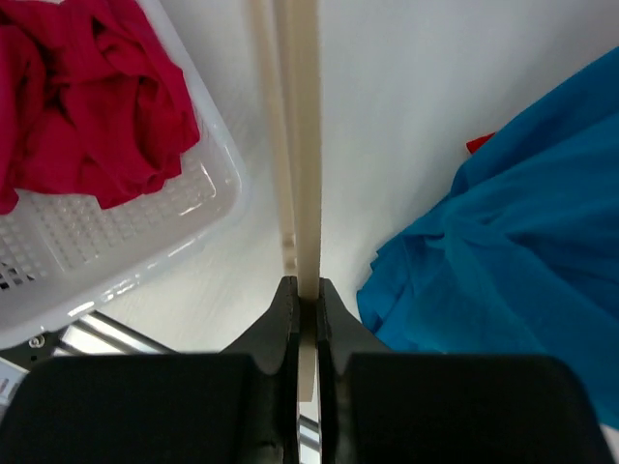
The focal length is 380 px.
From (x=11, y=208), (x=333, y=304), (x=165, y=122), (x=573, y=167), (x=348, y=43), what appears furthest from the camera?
(x=348, y=43)

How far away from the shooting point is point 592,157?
8.89 inches

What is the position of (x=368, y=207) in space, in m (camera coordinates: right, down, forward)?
(0.061, -0.032, 0.424)

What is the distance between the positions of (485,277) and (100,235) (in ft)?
1.231

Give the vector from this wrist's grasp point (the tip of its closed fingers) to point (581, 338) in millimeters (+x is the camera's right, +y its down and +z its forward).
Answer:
(106, 21, -3)

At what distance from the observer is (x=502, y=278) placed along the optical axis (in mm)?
181

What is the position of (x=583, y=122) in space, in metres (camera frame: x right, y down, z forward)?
(0.230, -0.097, 0.318)

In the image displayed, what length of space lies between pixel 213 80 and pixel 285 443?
16.09 inches

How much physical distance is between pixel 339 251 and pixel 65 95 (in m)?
0.294

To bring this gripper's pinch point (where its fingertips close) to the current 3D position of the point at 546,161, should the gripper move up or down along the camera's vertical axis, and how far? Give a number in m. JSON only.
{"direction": "up", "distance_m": 0.071}

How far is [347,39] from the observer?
41.3cm

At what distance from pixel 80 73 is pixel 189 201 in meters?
0.148

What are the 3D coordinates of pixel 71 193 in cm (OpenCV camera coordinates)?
(-25.3, -4.4, 39.2)

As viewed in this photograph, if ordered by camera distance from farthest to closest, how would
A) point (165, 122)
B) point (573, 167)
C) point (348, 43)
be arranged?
point (348, 43), point (165, 122), point (573, 167)

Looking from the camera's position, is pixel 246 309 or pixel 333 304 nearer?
pixel 333 304

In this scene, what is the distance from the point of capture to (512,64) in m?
0.429

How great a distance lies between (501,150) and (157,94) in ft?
1.052

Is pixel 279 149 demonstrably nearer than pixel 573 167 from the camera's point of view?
No

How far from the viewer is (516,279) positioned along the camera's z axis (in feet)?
0.574

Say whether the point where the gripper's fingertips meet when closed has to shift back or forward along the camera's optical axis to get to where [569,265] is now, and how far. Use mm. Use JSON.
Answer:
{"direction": "forward", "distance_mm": 41}

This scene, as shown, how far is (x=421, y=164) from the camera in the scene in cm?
42.6

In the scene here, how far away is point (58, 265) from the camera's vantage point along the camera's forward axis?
1.289ft

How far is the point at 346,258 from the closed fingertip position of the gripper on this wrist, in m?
0.278

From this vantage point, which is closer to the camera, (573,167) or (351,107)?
(573,167)

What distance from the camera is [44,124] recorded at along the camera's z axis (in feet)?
1.041

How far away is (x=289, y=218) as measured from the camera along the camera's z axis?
0.418 metres

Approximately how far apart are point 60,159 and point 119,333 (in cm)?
19.2
